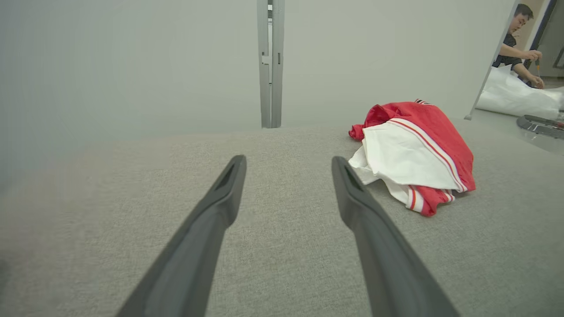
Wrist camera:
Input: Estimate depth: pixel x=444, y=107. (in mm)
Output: Roughly 942 millimetres.
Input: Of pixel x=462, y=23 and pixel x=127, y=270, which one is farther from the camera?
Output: Pixel x=462, y=23 is deeper.
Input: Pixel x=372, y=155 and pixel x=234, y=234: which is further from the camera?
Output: It's pixel x=372, y=155.
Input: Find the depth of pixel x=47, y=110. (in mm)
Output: Maybe 608 millimetres.
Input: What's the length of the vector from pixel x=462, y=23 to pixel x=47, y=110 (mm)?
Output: It comes to 1437 millimetres.
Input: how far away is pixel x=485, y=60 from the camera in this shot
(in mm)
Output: The camera is 873 millimetres from pixel x=485, y=60.
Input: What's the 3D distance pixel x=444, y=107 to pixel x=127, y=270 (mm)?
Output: Around 1192 millimetres, point to point.
